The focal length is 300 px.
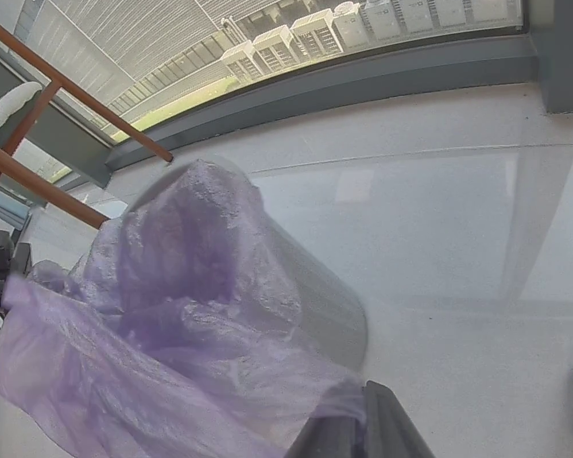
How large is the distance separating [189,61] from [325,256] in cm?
62.4

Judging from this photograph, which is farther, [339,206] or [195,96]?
[195,96]

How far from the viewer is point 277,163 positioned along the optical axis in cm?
58.7

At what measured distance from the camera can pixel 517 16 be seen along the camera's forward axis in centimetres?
32.8

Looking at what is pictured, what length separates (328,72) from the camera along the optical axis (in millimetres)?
561

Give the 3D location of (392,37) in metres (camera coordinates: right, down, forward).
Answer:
(0.179, -0.360, 0.475)

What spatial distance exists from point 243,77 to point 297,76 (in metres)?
0.152

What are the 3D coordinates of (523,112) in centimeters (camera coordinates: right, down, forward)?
(34.6, -18.3, 33.9)

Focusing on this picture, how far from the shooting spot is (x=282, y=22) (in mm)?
535

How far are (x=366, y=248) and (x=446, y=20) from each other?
41.9cm

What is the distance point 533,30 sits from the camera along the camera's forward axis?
0.306m

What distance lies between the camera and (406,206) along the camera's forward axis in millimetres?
390

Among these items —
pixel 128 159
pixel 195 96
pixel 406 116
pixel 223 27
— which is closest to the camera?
pixel 406 116

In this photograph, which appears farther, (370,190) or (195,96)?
(195,96)

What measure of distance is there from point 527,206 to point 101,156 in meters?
1.387

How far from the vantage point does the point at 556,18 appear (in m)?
0.200

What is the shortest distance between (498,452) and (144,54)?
104.1 centimetres

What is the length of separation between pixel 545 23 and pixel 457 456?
534 mm

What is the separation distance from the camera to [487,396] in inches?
9.19

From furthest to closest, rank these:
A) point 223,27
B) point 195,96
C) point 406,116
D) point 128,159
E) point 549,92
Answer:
point 128,159
point 195,96
point 223,27
point 406,116
point 549,92

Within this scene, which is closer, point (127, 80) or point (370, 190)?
point (370, 190)

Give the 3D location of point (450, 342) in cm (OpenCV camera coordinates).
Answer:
(17.6, 12.8, 28.2)

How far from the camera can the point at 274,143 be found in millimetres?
624
